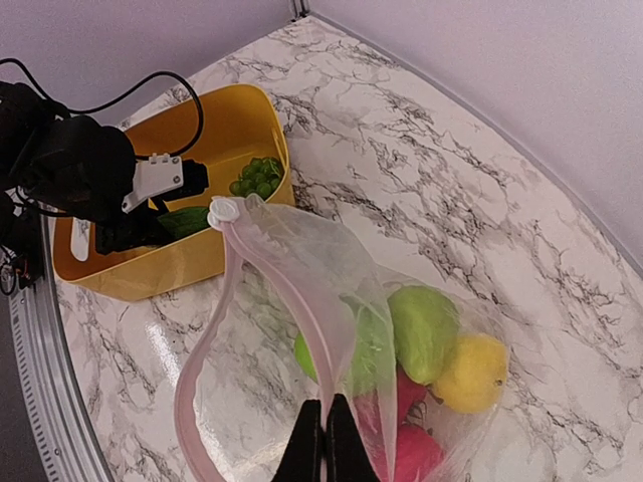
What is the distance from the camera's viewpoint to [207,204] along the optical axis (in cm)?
46.6

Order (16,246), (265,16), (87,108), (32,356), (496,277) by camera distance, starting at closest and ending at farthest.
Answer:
(496,277) < (32,356) < (16,246) < (87,108) < (265,16)

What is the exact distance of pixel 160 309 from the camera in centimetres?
41.0

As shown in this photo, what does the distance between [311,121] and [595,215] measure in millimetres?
439

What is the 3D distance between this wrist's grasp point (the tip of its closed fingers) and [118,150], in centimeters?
25.1

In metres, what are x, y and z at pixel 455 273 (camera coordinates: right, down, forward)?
(0.161, 0.040, 0.369)

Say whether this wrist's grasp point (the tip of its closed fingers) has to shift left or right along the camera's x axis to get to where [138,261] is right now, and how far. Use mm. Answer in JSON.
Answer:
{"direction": "left", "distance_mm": 175}

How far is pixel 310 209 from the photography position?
0.438m

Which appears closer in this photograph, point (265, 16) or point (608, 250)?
point (608, 250)

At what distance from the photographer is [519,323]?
32.8 centimetres

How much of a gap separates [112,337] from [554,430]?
55.1 centimetres

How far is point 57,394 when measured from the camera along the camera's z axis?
374mm

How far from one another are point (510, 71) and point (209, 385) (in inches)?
21.84

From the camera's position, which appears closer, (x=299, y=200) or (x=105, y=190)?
(x=105, y=190)

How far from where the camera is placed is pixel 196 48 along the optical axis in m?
0.668

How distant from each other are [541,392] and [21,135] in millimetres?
550

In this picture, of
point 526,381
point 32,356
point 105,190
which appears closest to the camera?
point 105,190

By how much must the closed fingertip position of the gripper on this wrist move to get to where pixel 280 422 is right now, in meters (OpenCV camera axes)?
(-0.035, 0.141, 0.234)

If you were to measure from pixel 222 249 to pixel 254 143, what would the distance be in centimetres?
20.2

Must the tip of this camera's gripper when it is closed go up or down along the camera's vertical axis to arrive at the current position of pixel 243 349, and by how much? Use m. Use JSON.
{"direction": "down", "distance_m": 0.074}

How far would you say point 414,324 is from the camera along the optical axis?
9.96 inches

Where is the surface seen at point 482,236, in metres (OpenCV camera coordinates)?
(0.203, -0.002, 0.382)

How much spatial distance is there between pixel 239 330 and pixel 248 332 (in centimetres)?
1.1

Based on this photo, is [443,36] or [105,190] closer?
[105,190]

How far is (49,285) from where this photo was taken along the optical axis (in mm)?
465

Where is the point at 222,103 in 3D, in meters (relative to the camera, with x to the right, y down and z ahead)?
(-0.120, -0.177, 0.424)

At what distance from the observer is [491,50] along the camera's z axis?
0.390 meters
